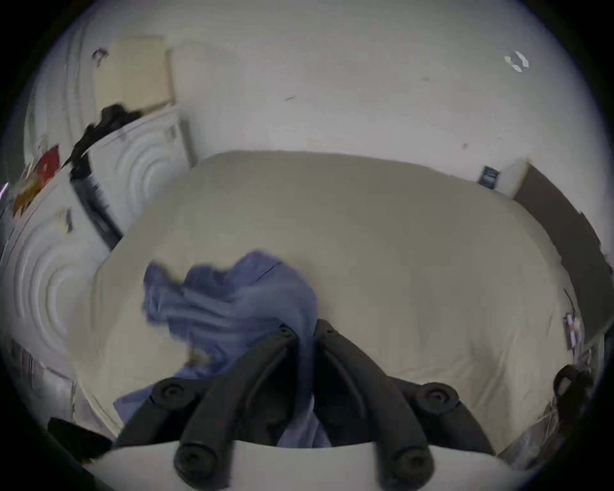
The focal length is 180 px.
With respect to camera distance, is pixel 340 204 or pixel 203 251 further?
pixel 340 204

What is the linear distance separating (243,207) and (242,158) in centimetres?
46.4

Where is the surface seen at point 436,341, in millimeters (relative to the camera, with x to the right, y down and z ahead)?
(215, 158, 226)

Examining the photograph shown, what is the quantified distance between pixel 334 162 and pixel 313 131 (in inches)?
9.76

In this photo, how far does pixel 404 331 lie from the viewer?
24.4cm

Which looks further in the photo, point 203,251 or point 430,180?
point 430,180

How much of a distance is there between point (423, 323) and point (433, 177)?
29.08 inches

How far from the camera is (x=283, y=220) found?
16.76 inches

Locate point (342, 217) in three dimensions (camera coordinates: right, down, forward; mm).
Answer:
(86, -71, 434)

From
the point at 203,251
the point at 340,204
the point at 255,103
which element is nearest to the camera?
the point at 203,251

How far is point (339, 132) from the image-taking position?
779mm

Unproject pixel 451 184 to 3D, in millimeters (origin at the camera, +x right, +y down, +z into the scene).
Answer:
(679, -290, 647)

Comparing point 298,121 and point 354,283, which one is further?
point 298,121

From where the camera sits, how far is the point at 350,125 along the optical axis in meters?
0.74

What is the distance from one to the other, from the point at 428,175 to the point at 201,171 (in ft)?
3.42

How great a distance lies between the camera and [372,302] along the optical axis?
28.2 cm

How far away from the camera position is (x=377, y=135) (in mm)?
755

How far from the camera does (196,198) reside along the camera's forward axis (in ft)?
1.68

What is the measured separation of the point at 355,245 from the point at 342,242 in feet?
0.09

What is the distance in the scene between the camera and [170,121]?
59.0 cm

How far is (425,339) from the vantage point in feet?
0.76

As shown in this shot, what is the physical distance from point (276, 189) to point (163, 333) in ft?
1.56

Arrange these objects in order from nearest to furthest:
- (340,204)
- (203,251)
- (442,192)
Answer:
(203,251), (340,204), (442,192)
